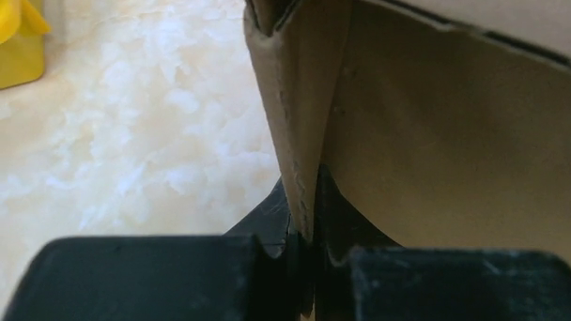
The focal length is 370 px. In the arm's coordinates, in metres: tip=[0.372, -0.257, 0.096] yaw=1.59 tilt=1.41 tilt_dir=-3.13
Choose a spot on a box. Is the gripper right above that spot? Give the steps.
Box: pixel (13, 59)
Spot straight below the gripper: (305, 227)
Offset right in the picture ≈ -0.195 m
Offset up in the picture ≈ 0.101 m
Picture right, in the arm's axes = (cos(yaw), sin(yaw)) = (cos(1.59), sin(1.59)) = (-0.019, 1.000)
Picture up, in the arm's axes = (-sin(yaw), cos(yaw)) = (-1.000, -0.019)
Move = offset right × picture right + offset up × picture up = -0.195 × (-0.019, 1.000) + 0.101 × (-1.000, -0.019) = (-0.097, -0.197) m
Target = tip + move = (0.372, -0.257) + (-0.097, -0.197) = (0.275, -0.454) m
Distance to move = √((-0.097)² + (-0.197)²) = 0.220 m
Lined up (within 0.02 m)? 0.220 ≥ 0.02, so no
